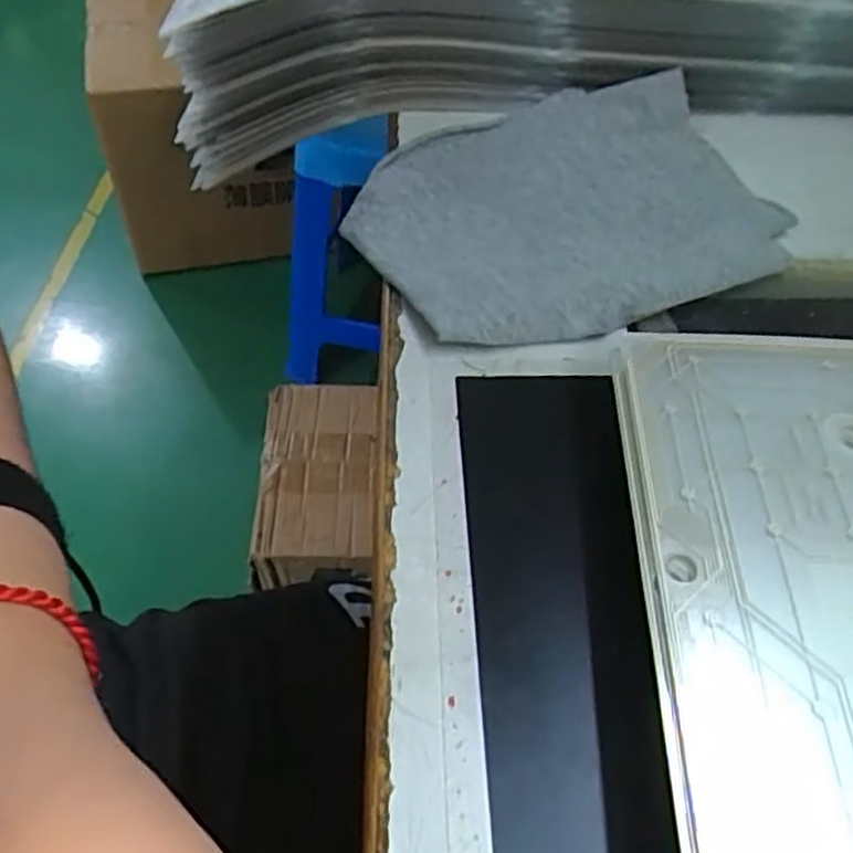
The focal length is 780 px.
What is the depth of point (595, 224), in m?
0.295
